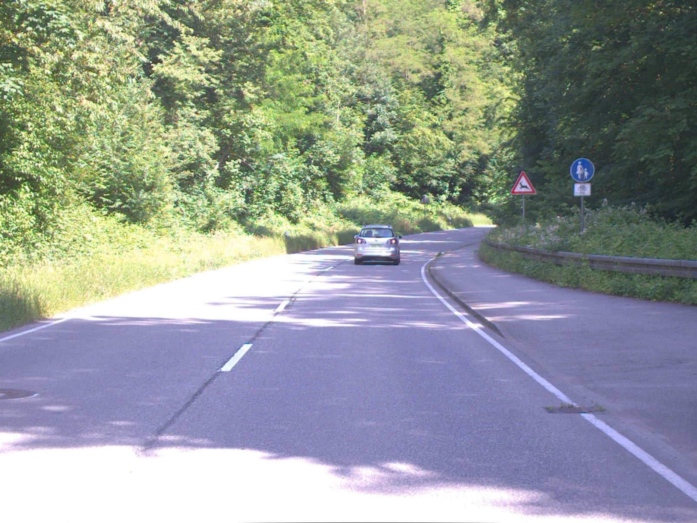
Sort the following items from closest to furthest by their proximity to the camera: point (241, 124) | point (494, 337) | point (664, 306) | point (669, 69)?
point (494, 337), point (664, 306), point (669, 69), point (241, 124)

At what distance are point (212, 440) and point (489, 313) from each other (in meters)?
16.0

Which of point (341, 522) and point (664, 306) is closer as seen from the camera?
point (341, 522)

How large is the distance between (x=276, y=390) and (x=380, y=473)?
16.9 feet

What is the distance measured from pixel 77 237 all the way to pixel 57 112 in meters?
7.56

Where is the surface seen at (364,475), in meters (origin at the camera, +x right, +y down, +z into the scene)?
(0.10, 1.36, 9.59)

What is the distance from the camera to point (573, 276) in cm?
3520

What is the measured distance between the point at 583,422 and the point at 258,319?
45.1 feet

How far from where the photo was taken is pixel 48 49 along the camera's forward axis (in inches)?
1314

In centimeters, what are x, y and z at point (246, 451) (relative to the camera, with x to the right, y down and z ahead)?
(-72, 134, 1063)

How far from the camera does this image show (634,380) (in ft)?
52.3

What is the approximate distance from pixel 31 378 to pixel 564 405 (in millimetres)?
5680

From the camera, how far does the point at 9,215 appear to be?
3036cm

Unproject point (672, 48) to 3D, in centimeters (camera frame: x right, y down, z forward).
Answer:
(911, -594, 4186)

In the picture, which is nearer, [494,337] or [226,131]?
[494,337]

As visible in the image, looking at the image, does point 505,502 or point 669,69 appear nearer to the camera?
point 505,502

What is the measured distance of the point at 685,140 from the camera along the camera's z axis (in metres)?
41.2

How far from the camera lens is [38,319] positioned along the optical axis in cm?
2411

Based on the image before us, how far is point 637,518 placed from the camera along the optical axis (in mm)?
8240

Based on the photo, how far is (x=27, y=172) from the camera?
102ft

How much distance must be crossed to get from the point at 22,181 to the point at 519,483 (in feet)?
80.2

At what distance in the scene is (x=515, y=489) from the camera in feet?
29.9

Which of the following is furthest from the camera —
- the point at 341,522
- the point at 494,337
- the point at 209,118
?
the point at 209,118
